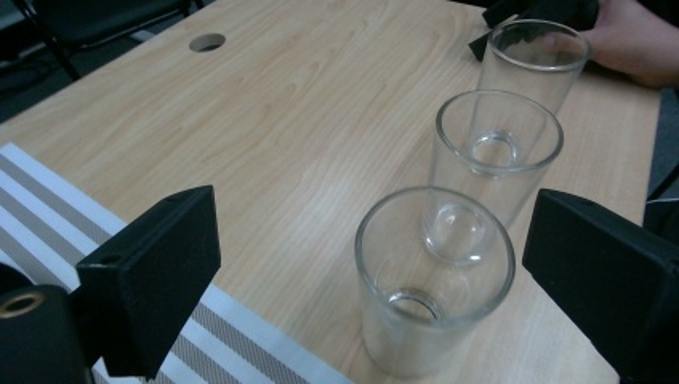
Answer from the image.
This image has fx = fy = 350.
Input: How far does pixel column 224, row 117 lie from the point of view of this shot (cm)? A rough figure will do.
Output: 37 cm.
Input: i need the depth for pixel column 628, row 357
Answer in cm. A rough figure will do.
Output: 7 cm.
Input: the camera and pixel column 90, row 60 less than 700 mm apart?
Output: No.
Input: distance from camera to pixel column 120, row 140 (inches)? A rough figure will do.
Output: 14 in.
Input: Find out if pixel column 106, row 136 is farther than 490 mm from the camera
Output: No.
